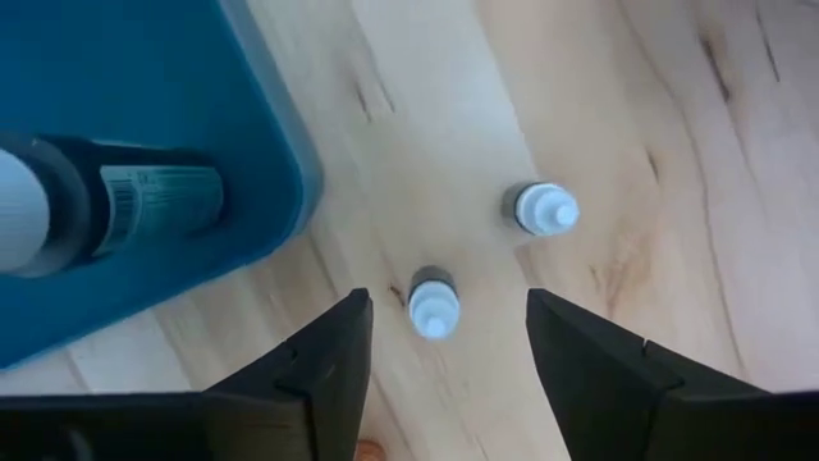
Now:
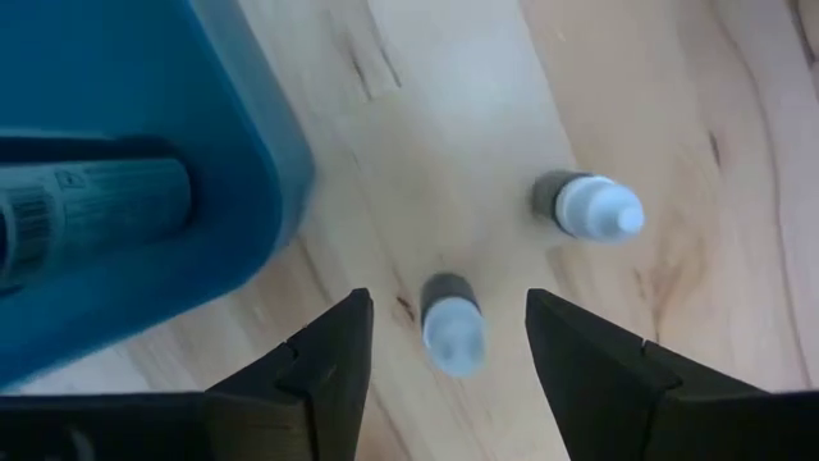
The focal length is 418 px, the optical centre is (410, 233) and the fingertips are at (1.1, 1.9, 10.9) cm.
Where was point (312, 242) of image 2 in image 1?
[320, 237]
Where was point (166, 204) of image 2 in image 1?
[206, 202]
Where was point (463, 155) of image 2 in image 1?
[445, 168]
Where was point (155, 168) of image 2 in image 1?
[199, 173]
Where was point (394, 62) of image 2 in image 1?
[390, 92]
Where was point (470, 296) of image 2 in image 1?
[449, 282]
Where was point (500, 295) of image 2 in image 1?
[477, 285]
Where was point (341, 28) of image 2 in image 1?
[347, 64]
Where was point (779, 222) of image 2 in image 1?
[709, 225]
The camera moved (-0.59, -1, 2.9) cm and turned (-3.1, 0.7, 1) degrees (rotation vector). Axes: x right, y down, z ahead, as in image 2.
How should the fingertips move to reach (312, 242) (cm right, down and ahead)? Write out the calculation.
Same point in image 1: (320, 237)
Lens distortion: small
With the camera's turn undone = (320, 237) rotated by (3.1, -0.7, -1) degrees = (314, 216)
Parallax in y = 216 - 242 = -26 px
Pixels from centre = 216 - 233 = -17 px
Depth = (focal length * move down - pixels from centre * move ahead) / parallax = (418 * (-1) - (-17) * 2.9) / (-26) = (-418 - (-49.3)) / (-26) = -368.7 / (-26) = 14.2 cm
Right of the camera = (x - centre x) * depth / focal length = (312 - 410) * 14.2 / 418 = -3.3 cm
Down from the camera = (y - centre y) * depth / focal length = (242 - 233) * 14.2 / 418 = 0.3 cm
Offset = (right, down, depth) - fingertips = (-3.3, 0.3, 14.2) - (1.1, 1.9, 10.9) = (-4.4, -1.6, 3.3) cm
Between the fingers? no
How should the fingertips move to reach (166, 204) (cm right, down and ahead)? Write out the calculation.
Same point in image 1: (206, 202)
Lens distortion: small
With the camera's turn undone = (206, 202) rotated by (3.1, -0.7, -1) degrees = (198, 183)
Parallax in x = 198 - 166 = 32 px
Pixels from centre = 198 - 410 = -212 px
Depth = (focal length * move right - pixels from centre * move ahead) / parallax = (418 * (-0.59) - (-212) * 2.9) / 32 = (-246.62 - (-614.8)) / 32 = 368.18 / 32 = 11.5 cm
Right of the camera = (x - centre x) * depth / focal length = (166 - 410) * 11.5 / 418 = -6.7 cm
Down from the camera = (y - centre y) * depth / focal length = (204 - 233) * 11.5 / 418 = -0.8 cm
Offset = (right, down, depth) - fingertips = (-6.7, -0.8, 11.5) - (1.1, 1.9, 10.9) = (-7.8, -2.7, 0.6) cm
Between the fingers? no
